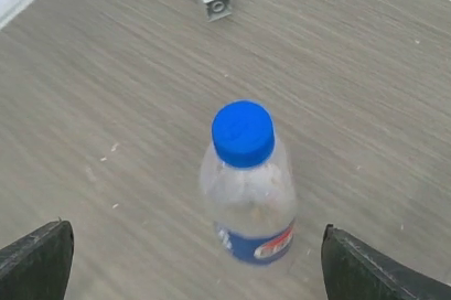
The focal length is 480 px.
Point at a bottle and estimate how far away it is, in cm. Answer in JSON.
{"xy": [247, 186], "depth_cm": 26.2}
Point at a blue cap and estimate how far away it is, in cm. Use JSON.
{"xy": [240, 126], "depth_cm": 23.3}
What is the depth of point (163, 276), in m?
0.44
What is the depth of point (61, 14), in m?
0.60
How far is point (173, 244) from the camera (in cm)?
45.5
